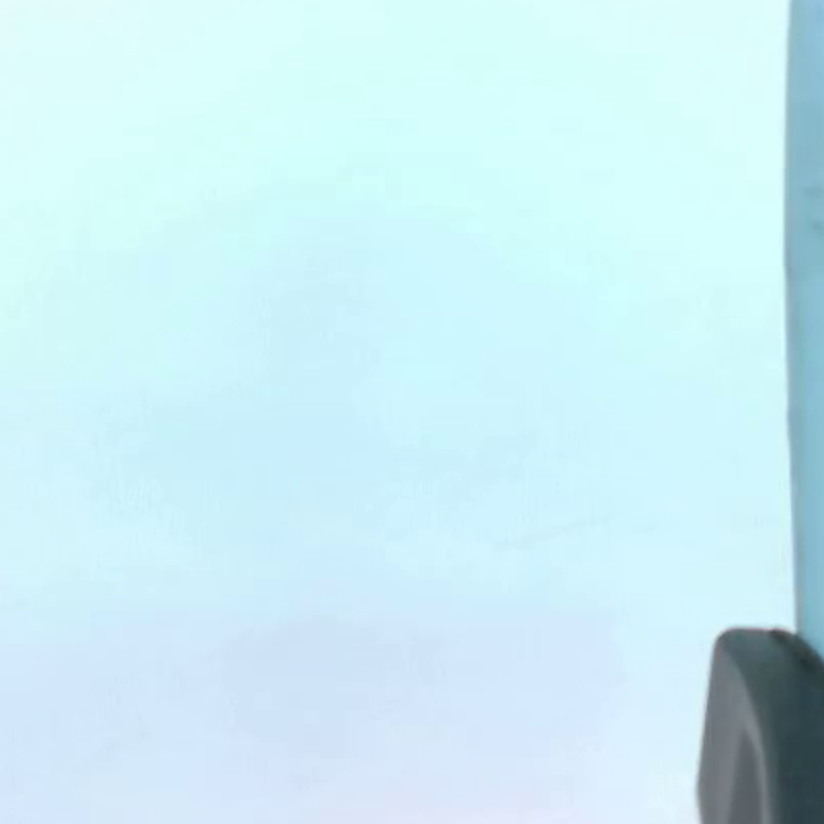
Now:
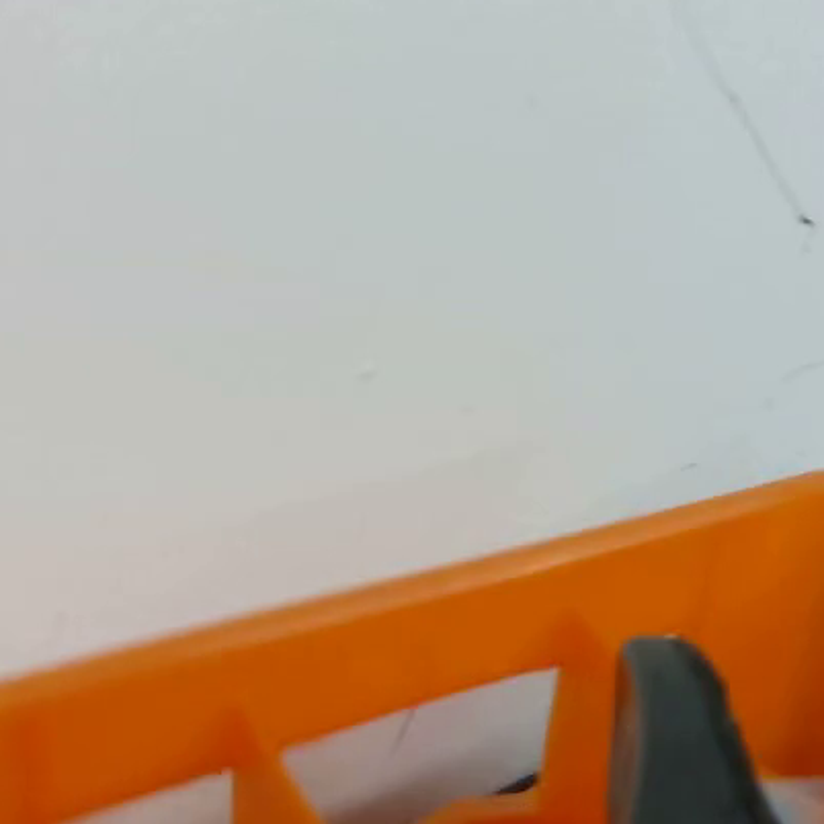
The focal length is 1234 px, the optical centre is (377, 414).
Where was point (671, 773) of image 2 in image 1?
on the gripper
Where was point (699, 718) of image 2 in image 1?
on the gripper
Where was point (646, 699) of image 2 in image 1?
on the gripper
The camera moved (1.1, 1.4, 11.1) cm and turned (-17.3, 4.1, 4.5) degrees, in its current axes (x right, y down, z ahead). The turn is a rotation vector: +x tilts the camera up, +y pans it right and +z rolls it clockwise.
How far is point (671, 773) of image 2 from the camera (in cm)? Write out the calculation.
Same point in image 1: it moves with the camera, so can't triangulate
Estimated depth ~ 8.5 cm
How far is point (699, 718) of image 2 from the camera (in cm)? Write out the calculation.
Same point in image 1: it moves with the camera, so can't triangulate
Estimated depth ~ 9.3 cm
